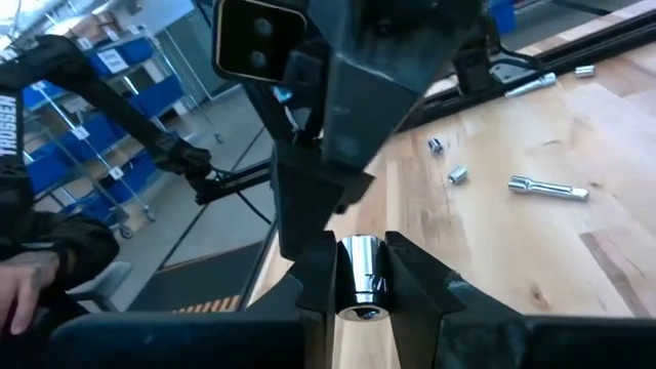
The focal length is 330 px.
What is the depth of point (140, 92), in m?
3.48
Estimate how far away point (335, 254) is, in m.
0.09
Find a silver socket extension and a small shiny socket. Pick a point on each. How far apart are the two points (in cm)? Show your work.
Silver socket extension: at (545, 81), depth ≈ 50.4 cm
Small shiny socket: at (361, 296), depth ≈ 8.5 cm
Difference across the image ≈ 37.5 cm
Depth difference = 50.4 - 8.5 = 41.9 cm
Total distance = √(difference across the image² + depth difference²) = √(37.5² + 41.9²) = 56.2 cm
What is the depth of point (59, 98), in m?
2.81
